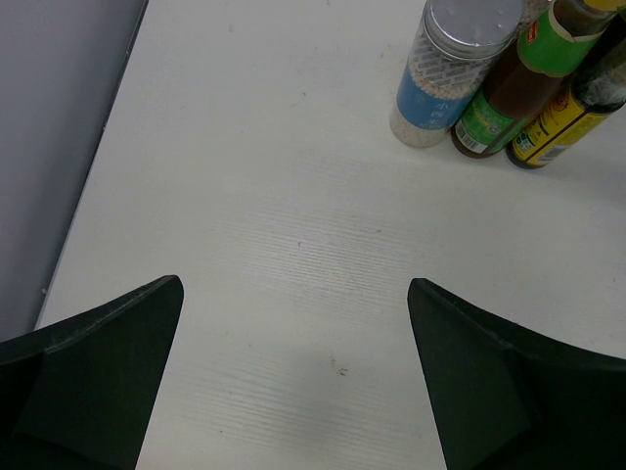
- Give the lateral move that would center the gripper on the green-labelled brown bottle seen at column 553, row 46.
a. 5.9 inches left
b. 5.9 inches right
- b
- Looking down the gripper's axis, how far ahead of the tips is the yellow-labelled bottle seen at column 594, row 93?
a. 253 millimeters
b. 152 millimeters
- b
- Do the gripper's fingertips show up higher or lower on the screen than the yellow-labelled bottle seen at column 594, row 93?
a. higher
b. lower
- b
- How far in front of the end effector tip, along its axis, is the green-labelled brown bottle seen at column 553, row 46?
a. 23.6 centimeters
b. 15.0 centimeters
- b
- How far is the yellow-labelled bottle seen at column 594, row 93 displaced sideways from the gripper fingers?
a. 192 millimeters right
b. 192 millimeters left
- a
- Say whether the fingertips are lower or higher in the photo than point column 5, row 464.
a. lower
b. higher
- b
